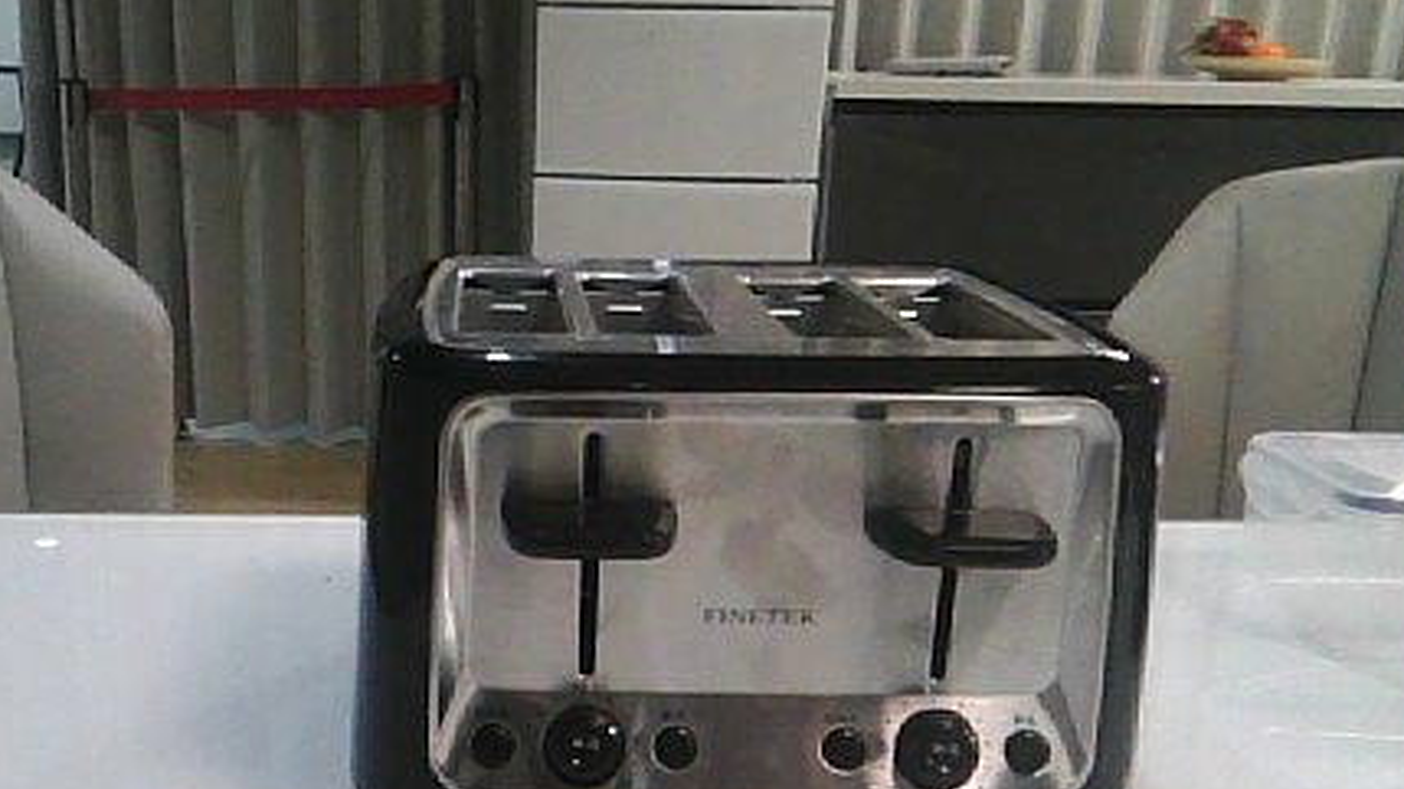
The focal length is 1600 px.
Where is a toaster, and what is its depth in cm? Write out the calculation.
Pixel: (760, 554)
Edge pixels: (363, 547), (1151, 569)
Apparent size = √((1151 - 363)² + (569 - 547)²) = 788 px
Real size ≈ 25.4 cm
Depth = focal length × real size / apparent size = 1600 × 25.4 / 788 = 51.6 cm
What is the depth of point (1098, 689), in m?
0.53
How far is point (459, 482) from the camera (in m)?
0.51
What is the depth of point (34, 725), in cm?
64.9
